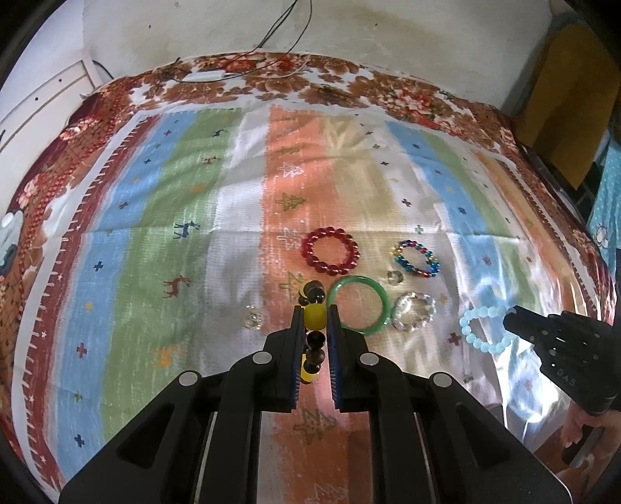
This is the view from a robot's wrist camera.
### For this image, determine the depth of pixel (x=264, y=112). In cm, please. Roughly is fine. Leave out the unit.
47

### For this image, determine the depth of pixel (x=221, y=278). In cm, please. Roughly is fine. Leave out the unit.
25

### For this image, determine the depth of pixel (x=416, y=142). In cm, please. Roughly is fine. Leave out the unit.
54

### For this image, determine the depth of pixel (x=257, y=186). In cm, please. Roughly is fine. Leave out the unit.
34

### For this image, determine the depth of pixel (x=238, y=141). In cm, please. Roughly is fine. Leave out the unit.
40

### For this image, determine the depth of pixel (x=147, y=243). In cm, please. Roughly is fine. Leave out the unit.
26

